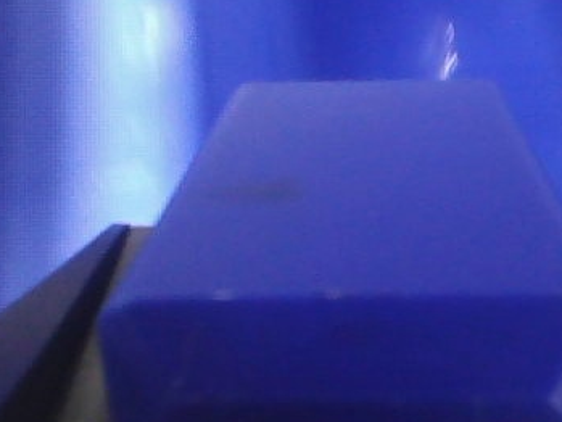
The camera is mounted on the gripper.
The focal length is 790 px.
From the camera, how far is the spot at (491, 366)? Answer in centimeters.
about 6.3 centimeters
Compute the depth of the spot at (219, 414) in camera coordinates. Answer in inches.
about 2.7 inches
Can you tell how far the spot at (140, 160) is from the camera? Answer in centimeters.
about 37.1 centimeters
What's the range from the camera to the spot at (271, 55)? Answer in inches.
about 15.1 inches
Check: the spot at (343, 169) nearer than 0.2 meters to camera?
yep
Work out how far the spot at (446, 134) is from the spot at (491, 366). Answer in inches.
about 1.4 inches
